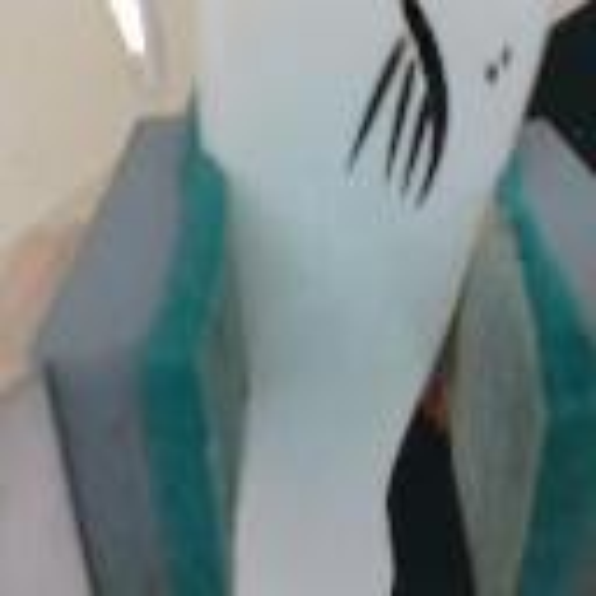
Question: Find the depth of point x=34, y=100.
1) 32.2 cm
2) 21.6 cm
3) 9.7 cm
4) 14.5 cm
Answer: 2

